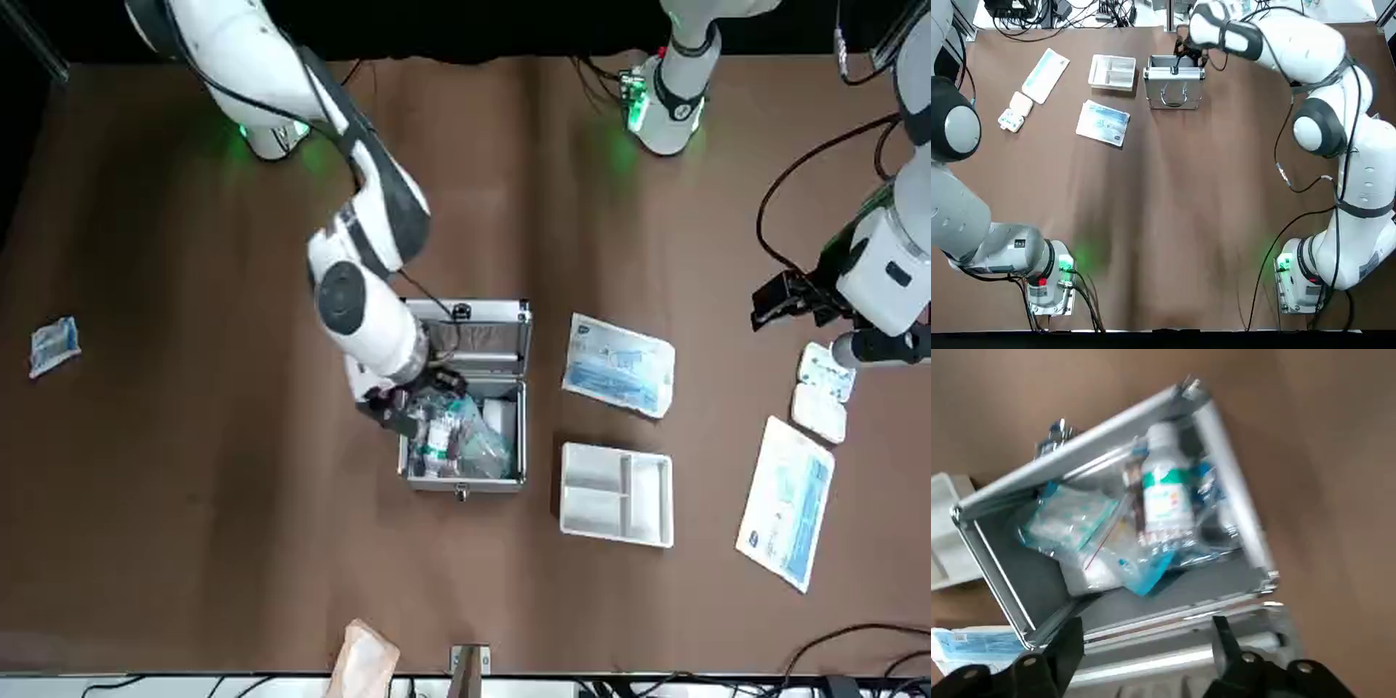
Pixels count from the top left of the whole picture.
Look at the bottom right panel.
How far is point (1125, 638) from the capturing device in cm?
24.1

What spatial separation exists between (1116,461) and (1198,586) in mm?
163

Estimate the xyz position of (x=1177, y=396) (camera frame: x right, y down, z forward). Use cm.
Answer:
(0.9, -8.4, 18.3)

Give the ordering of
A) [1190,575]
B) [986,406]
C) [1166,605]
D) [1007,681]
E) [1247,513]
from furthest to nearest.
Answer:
[986,406] → [1190,575] → [1166,605] → [1247,513] → [1007,681]

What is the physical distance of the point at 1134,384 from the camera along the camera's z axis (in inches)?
11.87

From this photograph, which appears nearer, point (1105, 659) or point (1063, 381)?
point (1105, 659)

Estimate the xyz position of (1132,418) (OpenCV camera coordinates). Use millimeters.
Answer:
(-22, -73, 193)

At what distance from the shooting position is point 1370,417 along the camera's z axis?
0.854 ft

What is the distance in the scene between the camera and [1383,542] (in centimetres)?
28.7

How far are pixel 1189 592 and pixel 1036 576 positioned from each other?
17.6 cm

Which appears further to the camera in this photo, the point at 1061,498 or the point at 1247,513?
the point at 1061,498

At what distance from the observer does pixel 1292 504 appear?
11.70 inches

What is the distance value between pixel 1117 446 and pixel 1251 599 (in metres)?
0.20

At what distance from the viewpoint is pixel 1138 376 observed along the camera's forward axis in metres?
0.30

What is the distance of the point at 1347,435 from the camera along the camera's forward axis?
0.881ft

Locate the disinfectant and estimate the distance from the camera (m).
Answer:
(1164, 491), 0.246 m

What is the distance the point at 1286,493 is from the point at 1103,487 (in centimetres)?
20.4

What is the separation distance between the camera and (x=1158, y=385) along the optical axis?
0.30 metres
